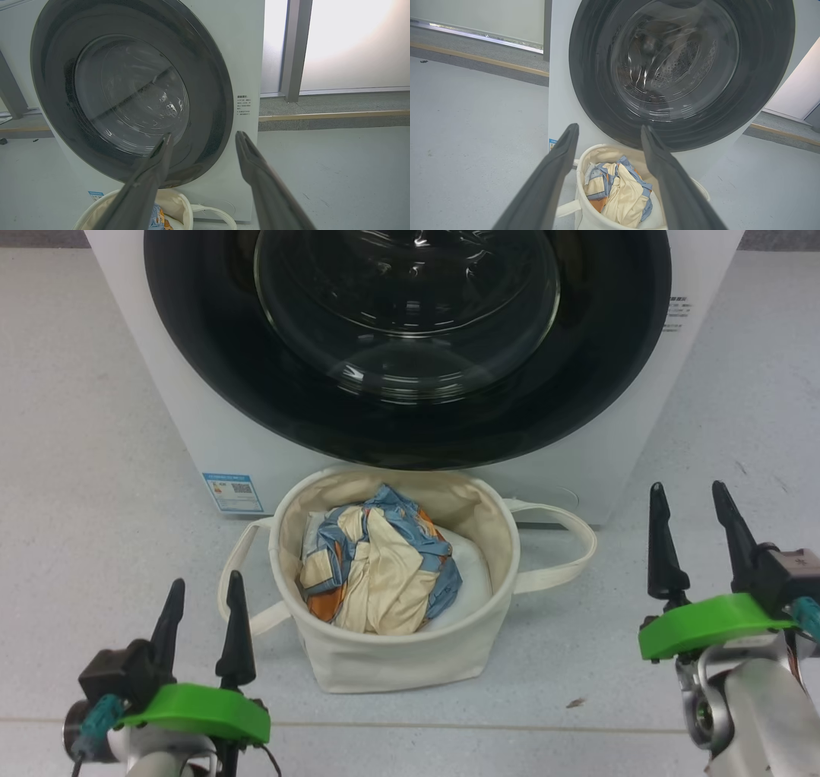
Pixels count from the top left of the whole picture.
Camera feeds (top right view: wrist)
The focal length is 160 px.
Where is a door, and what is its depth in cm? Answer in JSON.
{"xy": [589, 80], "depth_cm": 39.8}
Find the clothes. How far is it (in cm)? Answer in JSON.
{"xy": [615, 191], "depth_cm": 42.5}
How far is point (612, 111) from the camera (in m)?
0.442
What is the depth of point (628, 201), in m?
0.415
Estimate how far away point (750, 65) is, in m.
0.348
